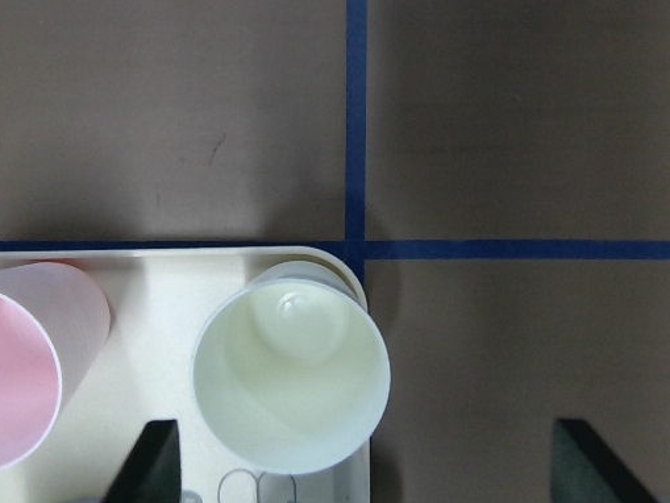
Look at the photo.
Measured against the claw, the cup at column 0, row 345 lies left.
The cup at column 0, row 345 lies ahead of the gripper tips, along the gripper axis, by 5.2 in.
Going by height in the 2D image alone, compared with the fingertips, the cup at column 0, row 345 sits higher.
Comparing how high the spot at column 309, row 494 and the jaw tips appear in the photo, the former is lower.
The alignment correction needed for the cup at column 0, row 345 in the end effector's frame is 6.7 in to the left and 0.8 in down.
